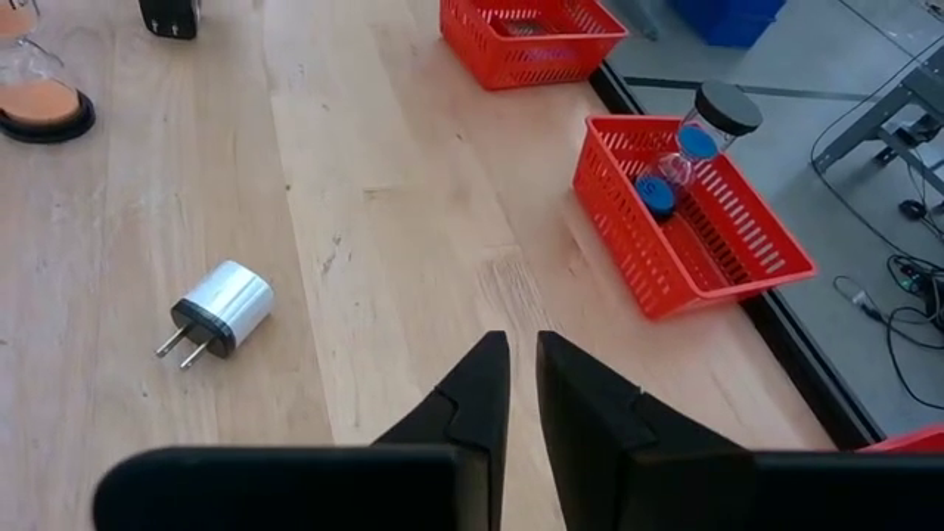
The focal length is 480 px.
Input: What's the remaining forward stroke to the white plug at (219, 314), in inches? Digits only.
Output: 3.8
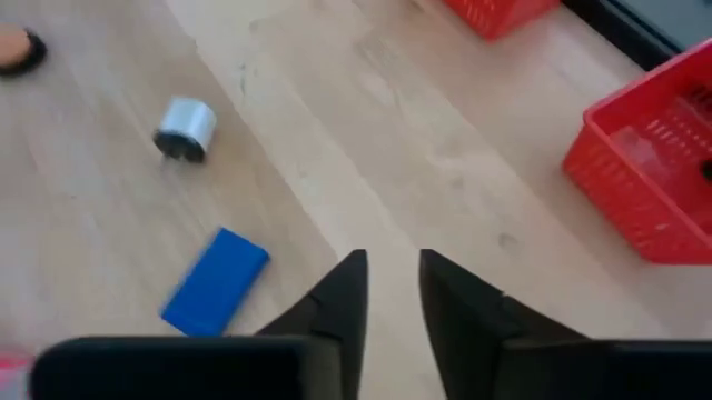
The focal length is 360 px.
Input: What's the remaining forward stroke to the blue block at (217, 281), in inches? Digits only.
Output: 3.3
